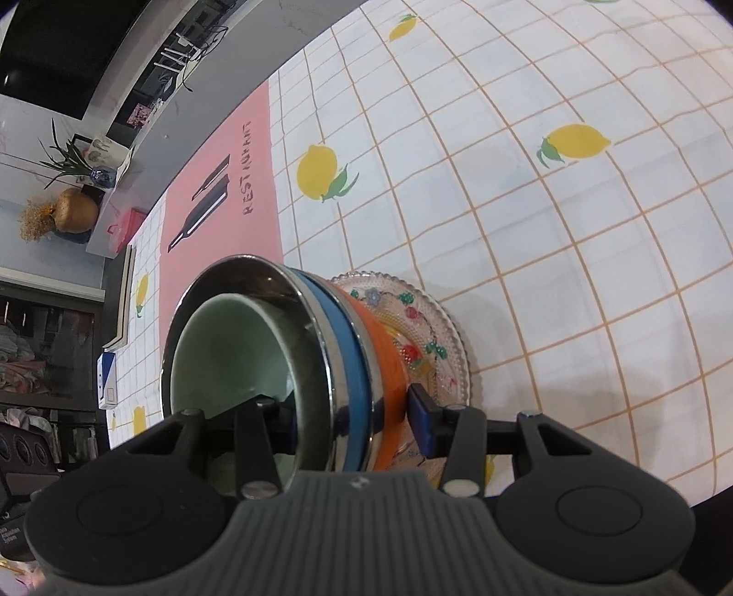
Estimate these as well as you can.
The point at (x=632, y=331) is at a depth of 136 mm.
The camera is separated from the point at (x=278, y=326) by 120 mm.
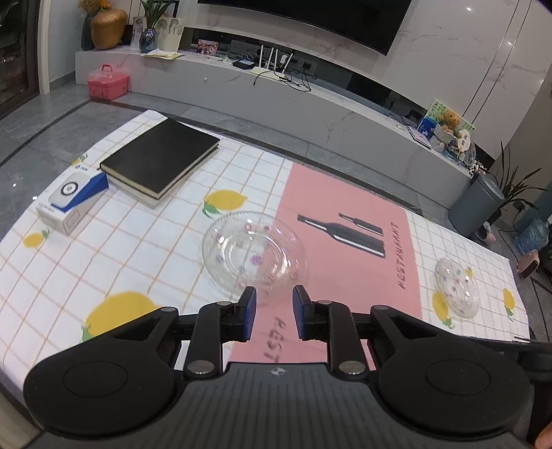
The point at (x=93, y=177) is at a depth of 339 mm.
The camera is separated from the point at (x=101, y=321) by 246 mm.
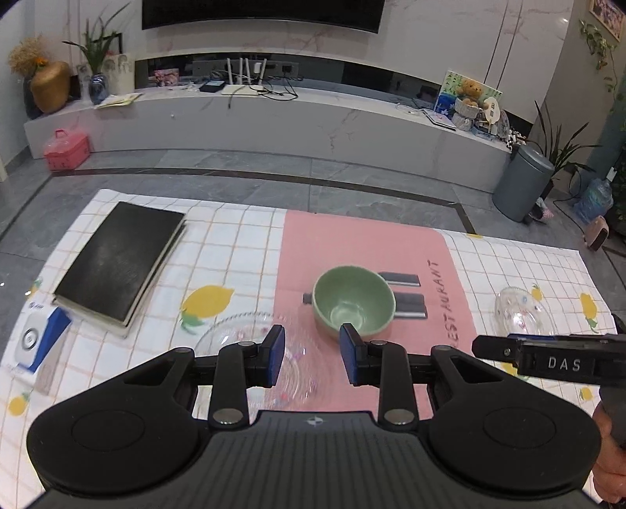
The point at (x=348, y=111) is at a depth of 1277 mm.
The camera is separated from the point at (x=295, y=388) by 308 mm.
